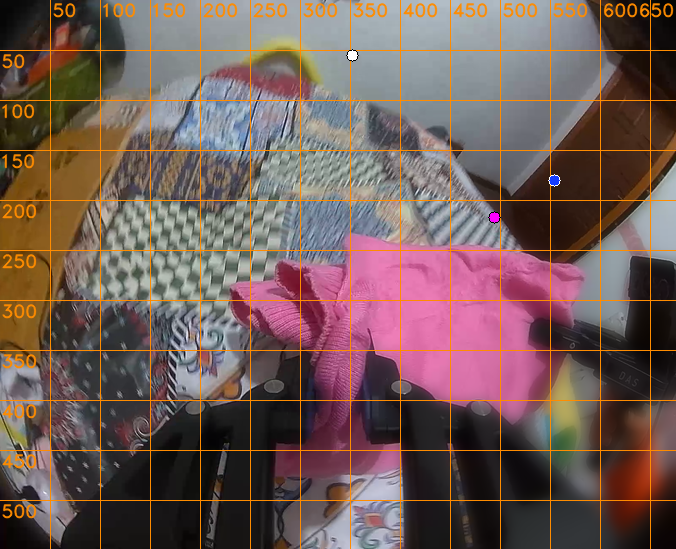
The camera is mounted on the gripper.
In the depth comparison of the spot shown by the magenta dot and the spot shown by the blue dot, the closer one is the spot shown by the magenta dot.
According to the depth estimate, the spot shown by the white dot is 0.96 m from the camera.
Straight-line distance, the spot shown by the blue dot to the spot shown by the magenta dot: 1.92 m.
